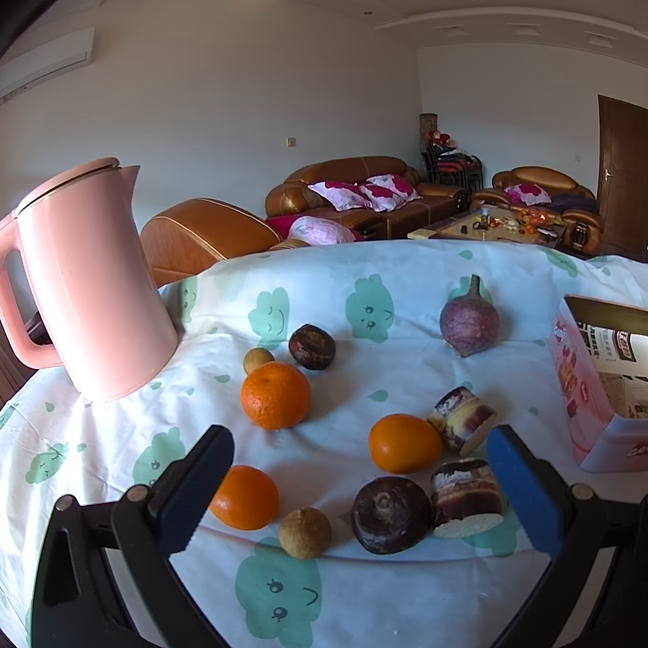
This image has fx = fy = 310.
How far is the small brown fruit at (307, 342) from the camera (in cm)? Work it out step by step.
True span: about 3.7 cm
Edges: (296, 331), (329, 364)
Span in pixels = sqrt((329 - 296)^2 + (364 - 331)^2) = 47 px
Depth = focal length * true span / span in pixels = 310 * 3.7 / 47 = 24.4 cm
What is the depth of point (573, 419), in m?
0.163
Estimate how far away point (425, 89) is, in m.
3.325
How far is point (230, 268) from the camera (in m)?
0.301
